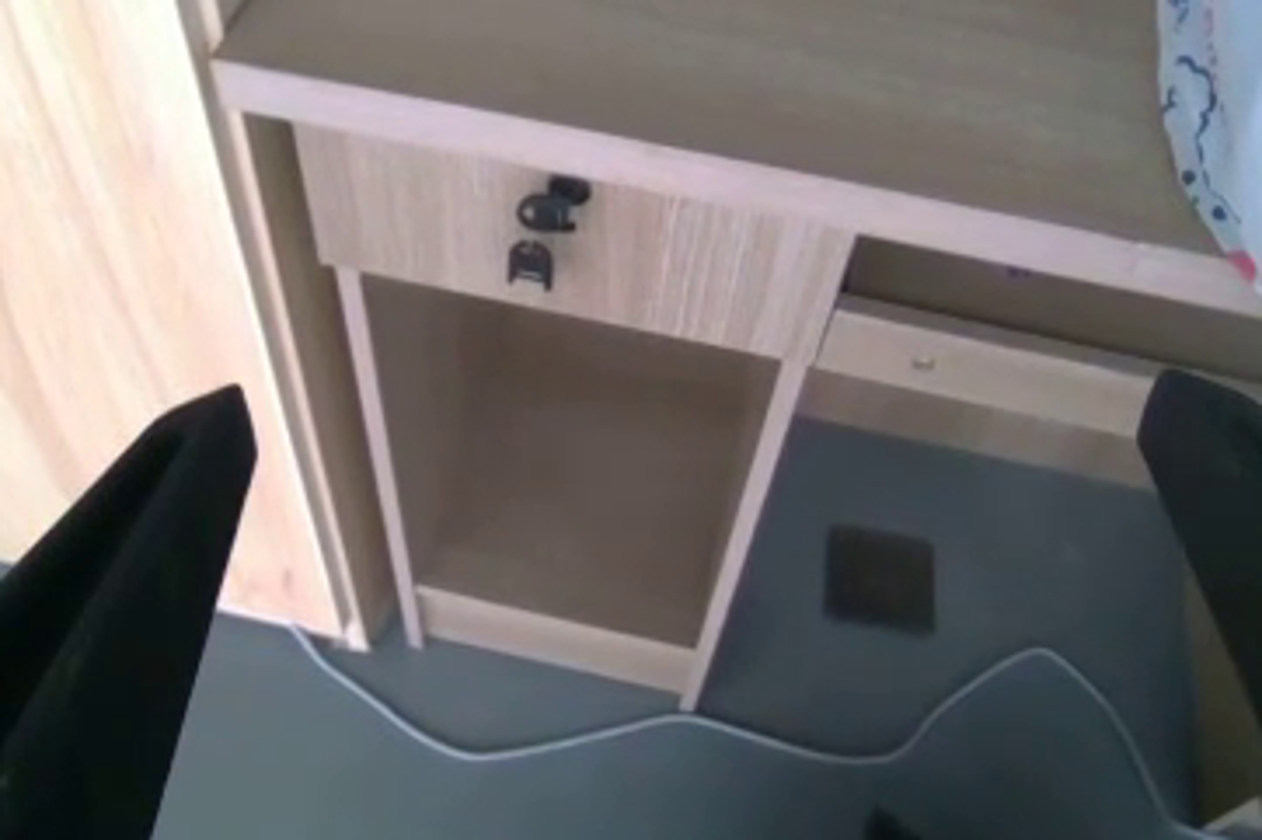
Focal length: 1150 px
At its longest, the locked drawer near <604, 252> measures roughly 0.278 metres.
